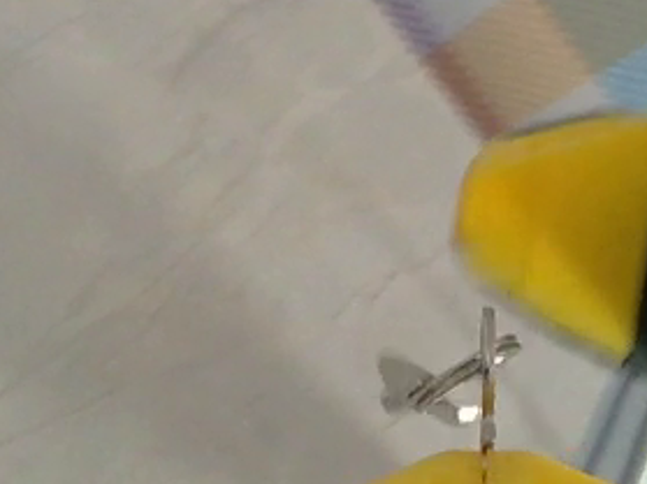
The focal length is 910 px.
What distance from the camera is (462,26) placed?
2.297ft

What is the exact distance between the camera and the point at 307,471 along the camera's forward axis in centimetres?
46.7

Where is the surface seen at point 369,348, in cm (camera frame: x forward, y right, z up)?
(52.3, 2.8, -5.9)

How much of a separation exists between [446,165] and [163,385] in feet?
0.903

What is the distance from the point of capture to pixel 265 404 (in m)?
0.467

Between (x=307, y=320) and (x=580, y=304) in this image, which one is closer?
(x=580, y=304)

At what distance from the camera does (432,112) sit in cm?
64.6

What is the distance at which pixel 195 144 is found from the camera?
19.84 inches

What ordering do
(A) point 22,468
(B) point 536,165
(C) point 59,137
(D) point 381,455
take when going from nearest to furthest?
1. (B) point 536,165
2. (A) point 22,468
3. (C) point 59,137
4. (D) point 381,455

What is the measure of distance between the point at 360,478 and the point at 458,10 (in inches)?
14.89

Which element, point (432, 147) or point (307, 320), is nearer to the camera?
point (307, 320)

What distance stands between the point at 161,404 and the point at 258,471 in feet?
0.188

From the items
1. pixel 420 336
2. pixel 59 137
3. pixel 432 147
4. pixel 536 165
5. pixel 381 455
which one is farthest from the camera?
pixel 432 147

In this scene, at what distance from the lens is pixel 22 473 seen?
0.389 meters

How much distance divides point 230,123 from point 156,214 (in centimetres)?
8.1

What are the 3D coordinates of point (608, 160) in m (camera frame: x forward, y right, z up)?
(0.188, 0.061, 0.017)

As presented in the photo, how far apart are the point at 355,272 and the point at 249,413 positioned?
11.6 cm

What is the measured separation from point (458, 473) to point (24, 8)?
1.446 feet

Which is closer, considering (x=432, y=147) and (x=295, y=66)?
(x=295, y=66)

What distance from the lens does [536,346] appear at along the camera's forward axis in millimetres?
616

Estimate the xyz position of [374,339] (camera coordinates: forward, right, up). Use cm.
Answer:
(52.7, 3.0, -5.5)

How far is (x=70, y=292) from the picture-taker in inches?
16.89

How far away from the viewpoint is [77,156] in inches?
18.02
